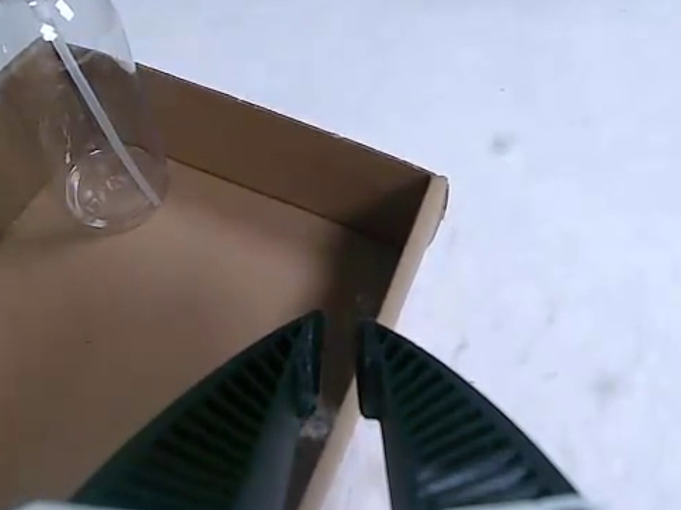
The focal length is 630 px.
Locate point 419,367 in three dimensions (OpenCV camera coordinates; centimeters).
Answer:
(1.5, 2.1, 11.9)

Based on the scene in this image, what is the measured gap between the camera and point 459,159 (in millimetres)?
304

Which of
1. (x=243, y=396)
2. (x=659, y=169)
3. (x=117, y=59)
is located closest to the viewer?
(x=243, y=396)

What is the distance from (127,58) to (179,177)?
0.239ft

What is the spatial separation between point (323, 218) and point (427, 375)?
0.548 ft

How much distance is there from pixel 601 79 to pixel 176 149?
22.4 cm

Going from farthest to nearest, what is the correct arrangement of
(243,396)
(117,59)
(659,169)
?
1. (659,169)
2. (117,59)
3. (243,396)

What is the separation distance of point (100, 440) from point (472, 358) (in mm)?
141

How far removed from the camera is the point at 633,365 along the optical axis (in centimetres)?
25.3

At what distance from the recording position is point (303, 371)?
4.96 inches

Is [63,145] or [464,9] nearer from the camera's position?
[63,145]

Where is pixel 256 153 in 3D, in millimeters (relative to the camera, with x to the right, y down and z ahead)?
(-35, -42, 262)

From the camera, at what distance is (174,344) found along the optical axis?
248 mm

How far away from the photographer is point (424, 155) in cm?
30.5

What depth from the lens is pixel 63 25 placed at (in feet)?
0.634

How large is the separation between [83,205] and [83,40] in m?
0.080

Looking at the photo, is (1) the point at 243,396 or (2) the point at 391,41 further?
(2) the point at 391,41

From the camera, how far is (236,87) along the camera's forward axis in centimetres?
32.3

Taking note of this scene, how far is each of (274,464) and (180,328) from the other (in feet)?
0.505

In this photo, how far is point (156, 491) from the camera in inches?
3.49

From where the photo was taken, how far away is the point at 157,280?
26.1 centimetres

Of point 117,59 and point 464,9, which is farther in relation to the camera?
point 464,9

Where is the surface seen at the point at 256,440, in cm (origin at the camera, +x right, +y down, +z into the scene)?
(-1.3, 2.9, 10.0)
